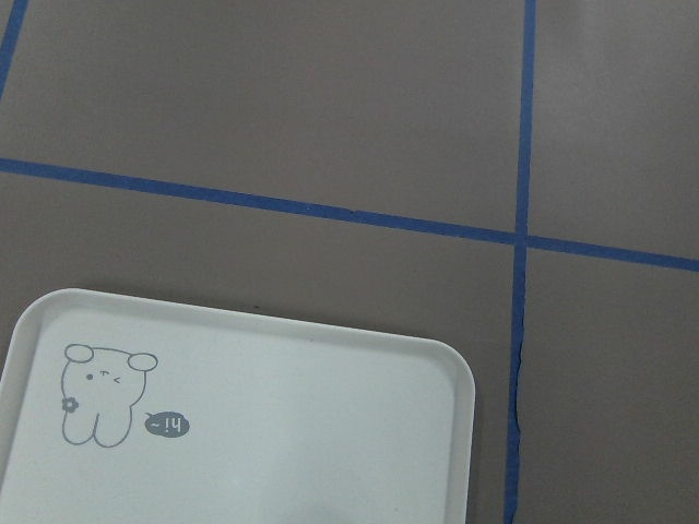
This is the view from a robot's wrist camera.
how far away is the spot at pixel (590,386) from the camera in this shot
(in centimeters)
around 37.7 centimeters

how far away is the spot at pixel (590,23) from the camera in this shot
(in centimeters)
around 44.1 centimeters

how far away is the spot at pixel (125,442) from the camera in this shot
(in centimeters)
around 33.0 centimeters

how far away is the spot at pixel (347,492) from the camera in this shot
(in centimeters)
around 34.1 centimeters

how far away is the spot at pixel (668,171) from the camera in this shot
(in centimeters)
around 42.2 centimeters

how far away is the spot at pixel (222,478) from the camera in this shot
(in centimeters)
around 33.3 centimeters

